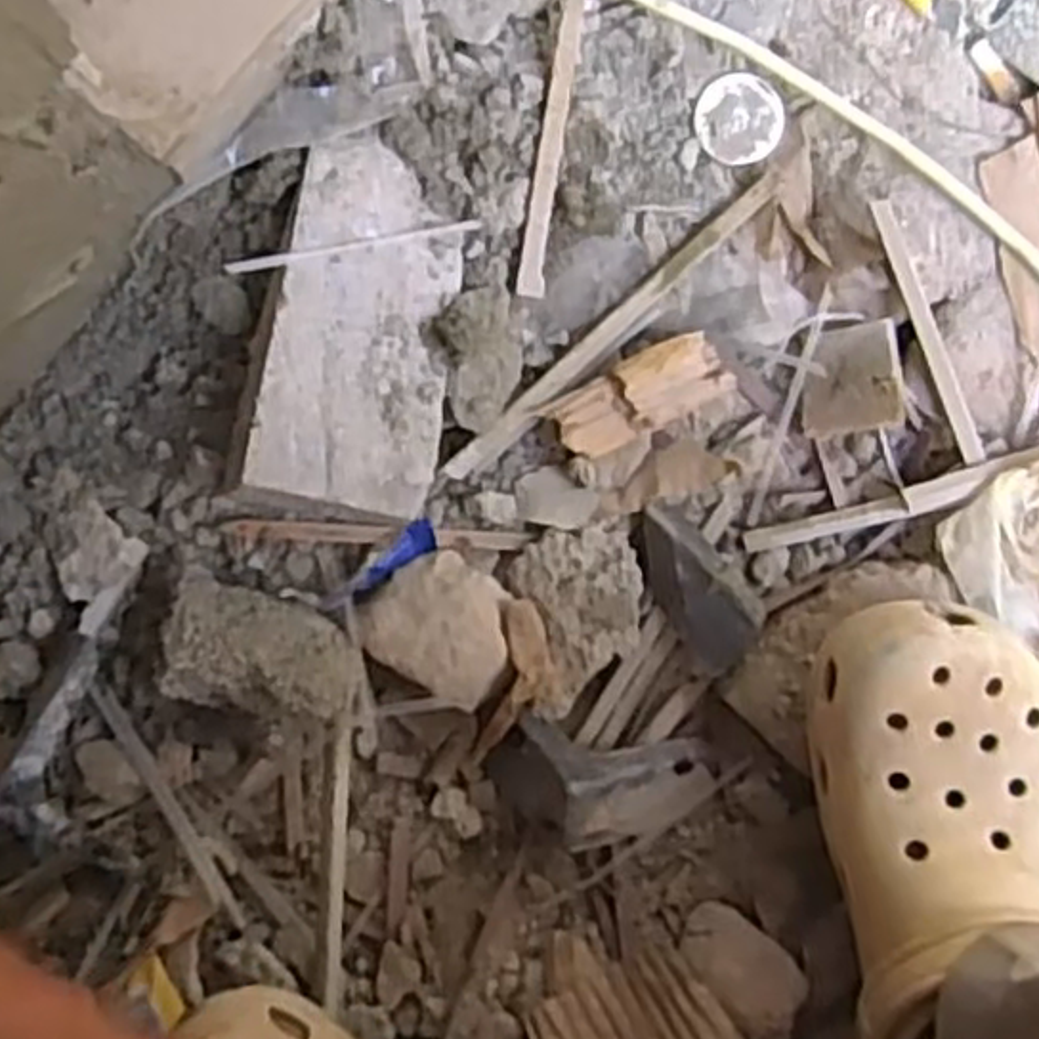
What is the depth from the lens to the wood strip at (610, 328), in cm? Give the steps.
Opposite edges: (441, 492), (781, 172)
Physical size across the view ≈ 19.8 cm
Apparent size = √((781 − 441)² + (492 − 172)²) = 467 px
Focal length ≈ 1240 px
Distance = focal length × physical size ÷ apparent size = 1240 × 19.8 ÷ 467 = 52.6 cm
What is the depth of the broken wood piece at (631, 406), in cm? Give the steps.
Opposite edges: (558, 441), (722, 360)
Physical size across the view ≈ 7.7 cm
Apparent size = √((722 − 558)² + (441 − 360)²) = 183 px
Distance = focal length × physical size ÷ apparent size = 1240 × 7.7 ÷ 183 = 52.2 cm
